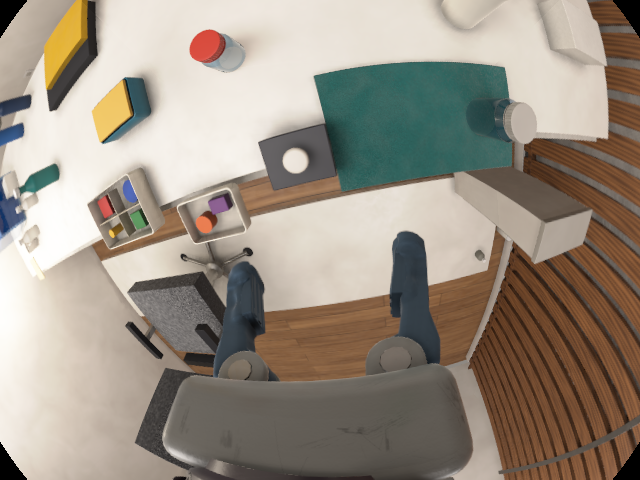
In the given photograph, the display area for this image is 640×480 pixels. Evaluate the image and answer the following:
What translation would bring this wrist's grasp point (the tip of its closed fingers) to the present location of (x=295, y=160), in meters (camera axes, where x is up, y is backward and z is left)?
(0.119, -0.170, 0.035)

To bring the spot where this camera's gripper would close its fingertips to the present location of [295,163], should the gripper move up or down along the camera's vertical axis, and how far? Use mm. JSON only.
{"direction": "up", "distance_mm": 115}

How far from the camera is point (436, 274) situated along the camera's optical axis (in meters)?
1.340

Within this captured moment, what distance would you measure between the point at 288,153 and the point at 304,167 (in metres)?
0.029

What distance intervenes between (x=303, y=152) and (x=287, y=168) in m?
0.031

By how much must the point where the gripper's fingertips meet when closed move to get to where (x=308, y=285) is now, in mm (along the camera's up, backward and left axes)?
(-273, -1289, 74)

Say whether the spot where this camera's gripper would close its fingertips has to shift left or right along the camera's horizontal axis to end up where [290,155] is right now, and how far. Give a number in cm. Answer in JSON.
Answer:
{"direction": "left", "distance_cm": 4.2}

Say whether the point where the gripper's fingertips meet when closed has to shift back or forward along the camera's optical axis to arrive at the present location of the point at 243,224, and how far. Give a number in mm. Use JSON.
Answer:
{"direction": "forward", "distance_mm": 265}

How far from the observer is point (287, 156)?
290 millimetres

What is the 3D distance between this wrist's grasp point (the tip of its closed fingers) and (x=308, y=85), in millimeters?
307

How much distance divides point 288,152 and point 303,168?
0.098 feet

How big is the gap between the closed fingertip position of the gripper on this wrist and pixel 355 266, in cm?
122.6

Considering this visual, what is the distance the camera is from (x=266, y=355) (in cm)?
198.4

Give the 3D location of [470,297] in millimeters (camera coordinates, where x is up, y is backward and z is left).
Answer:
(-463, -1520, -1212)

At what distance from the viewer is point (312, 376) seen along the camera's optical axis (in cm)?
218.0

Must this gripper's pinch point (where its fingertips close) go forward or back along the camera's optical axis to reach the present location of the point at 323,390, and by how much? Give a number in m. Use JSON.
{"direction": "back", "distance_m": 0.081}

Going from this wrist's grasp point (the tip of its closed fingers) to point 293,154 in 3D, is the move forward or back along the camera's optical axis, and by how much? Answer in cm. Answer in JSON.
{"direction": "forward", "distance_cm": 16.6}

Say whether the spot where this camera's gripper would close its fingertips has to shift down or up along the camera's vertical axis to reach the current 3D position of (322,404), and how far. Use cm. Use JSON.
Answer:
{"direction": "down", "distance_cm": 2.1}

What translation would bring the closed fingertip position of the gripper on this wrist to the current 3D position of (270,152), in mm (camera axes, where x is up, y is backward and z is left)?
(139, -185, 74)

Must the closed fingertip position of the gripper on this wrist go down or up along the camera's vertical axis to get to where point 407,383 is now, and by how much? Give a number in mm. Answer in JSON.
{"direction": "down", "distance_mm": 17}
